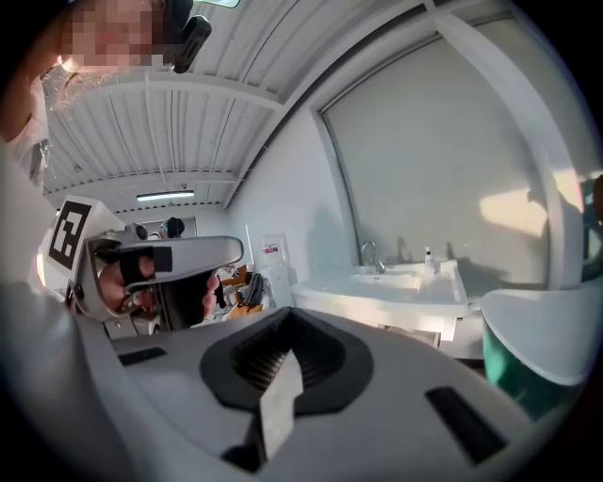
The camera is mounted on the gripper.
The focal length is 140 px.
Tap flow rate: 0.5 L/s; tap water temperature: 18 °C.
How far does point (331, 168) sit from the spot at (400, 290)? 1.09 meters
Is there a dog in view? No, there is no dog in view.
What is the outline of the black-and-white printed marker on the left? Roughly square
Let me know the depth of point (278, 301). 1.64 meters
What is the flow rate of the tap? The tap's flow rate is 0.5 L/s.
For this photo, is the spot at (400, 290) or point (331, 168) closer to the camera? the spot at (400, 290)
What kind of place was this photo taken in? An indoor room or workshop
